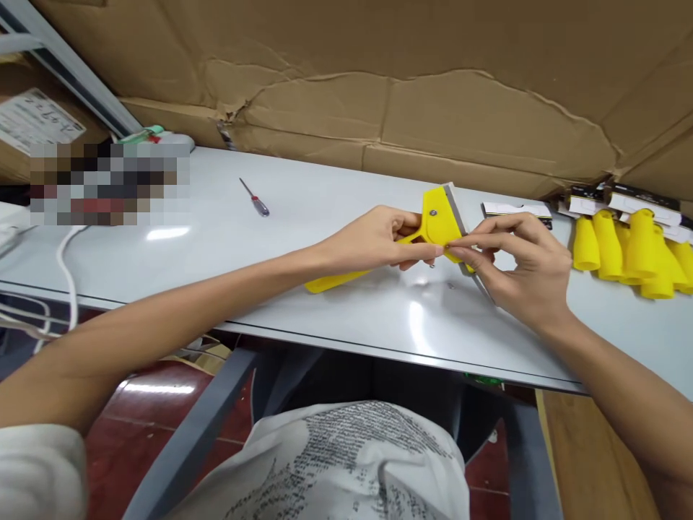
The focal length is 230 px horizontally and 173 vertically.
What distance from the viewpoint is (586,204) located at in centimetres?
32.2

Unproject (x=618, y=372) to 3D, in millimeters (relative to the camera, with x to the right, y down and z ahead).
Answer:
(229, 126, 167)

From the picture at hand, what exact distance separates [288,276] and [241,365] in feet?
1.145

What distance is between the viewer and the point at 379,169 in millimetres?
424

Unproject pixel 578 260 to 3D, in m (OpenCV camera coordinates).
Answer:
(0.333, 0.001, 0.289)

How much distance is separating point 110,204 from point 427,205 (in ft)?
1.536

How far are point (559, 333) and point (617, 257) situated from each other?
235 millimetres

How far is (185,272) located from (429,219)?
1.042ft

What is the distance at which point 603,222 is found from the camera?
1.019 ft

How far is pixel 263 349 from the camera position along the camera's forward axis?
594mm

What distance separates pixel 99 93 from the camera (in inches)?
16.24

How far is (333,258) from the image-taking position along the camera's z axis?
0.195m

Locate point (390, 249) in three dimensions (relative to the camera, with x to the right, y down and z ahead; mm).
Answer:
(36, -12, 185)

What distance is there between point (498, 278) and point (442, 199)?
0.340 feet

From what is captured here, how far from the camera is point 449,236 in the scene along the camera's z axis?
0.208 metres

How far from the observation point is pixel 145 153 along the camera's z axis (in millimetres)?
402

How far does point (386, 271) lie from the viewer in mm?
300
